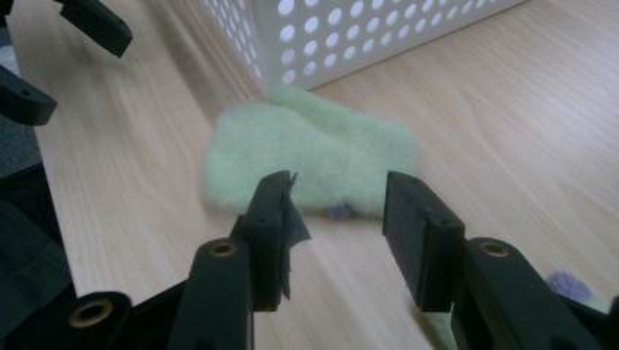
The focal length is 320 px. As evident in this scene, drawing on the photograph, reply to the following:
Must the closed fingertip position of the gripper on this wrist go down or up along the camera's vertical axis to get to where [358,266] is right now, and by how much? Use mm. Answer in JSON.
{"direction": "down", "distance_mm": 40}

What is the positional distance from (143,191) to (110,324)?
0.143 m

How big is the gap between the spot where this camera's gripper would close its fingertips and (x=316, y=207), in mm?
62

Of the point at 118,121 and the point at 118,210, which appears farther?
the point at 118,121

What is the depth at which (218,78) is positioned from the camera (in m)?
0.227

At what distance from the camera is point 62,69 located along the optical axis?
0.757ft

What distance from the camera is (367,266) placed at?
162 mm

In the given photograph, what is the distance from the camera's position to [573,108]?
21.4 cm

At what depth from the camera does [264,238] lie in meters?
0.073

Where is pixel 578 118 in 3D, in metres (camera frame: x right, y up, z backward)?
(0.180, 0.037, -0.209)

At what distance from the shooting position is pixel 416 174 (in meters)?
0.188

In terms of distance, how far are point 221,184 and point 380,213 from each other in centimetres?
8.9

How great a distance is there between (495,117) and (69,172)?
10.66 inches

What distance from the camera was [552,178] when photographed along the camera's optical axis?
0.187m

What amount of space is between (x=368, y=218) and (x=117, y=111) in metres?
0.178

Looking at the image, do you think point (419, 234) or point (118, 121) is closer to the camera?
point (419, 234)

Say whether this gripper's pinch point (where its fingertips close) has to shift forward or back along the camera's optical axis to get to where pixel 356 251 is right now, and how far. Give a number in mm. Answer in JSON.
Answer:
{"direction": "forward", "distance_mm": 53}

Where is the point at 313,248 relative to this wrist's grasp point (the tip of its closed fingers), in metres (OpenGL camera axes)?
(-0.007, -0.032, -0.054)

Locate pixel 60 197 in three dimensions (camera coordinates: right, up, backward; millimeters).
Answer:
(-142, -13, -180)

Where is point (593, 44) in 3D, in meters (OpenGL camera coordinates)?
(0.222, 0.102, -0.247)

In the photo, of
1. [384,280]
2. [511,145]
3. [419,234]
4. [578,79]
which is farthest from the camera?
[578,79]

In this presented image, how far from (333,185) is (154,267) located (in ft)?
0.333

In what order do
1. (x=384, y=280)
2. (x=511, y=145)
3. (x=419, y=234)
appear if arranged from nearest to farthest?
(x=419, y=234)
(x=384, y=280)
(x=511, y=145)

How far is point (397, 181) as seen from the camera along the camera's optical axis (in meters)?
0.093

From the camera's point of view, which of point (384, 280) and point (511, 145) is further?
point (511, 145)

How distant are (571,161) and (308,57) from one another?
0.567ft

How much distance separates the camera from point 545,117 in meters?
0.210
